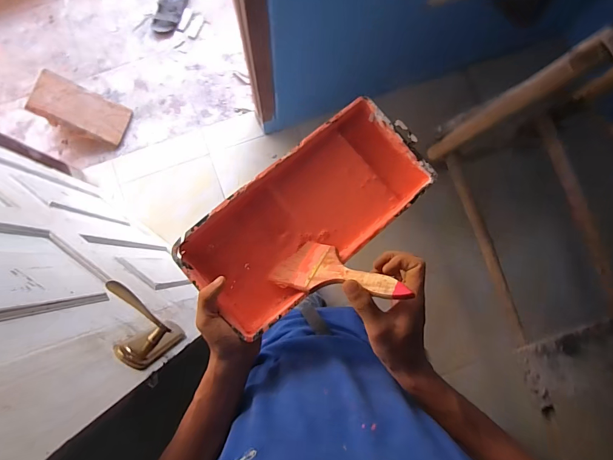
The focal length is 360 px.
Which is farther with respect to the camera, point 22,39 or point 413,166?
point 22,39

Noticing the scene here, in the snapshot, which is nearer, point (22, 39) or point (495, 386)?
point (495, 386)

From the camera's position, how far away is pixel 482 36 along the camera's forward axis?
125.5cm

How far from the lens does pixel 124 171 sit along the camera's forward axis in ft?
4.92

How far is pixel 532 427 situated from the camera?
46.25 inches

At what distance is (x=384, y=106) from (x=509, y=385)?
45.15 inches

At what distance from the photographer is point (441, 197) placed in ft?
4.70

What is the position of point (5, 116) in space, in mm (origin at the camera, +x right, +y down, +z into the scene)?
(-1283, -483, 1493)

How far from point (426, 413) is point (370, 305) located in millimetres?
124

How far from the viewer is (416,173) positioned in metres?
0.49

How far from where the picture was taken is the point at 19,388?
31.9cm

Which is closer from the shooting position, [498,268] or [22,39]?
[498,268]

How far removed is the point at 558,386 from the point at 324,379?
1148 millimetres

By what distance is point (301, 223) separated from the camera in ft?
1.60

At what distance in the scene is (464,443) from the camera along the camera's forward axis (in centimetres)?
37.7

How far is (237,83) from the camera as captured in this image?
1558mm

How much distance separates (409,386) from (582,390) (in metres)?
1.15

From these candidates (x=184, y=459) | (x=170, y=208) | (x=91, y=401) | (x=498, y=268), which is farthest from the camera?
(x=170, y=208)

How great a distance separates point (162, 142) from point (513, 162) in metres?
1.42

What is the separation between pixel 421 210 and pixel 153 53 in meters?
1.34

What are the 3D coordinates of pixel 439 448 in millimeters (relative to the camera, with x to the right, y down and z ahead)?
(113, 186, 310)

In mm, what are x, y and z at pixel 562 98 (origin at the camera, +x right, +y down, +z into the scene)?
(795, -410, 1125)

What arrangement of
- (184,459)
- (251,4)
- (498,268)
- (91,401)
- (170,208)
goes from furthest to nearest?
(170,208) → (498,268) → (251,4) → (184,459) → (91,401)
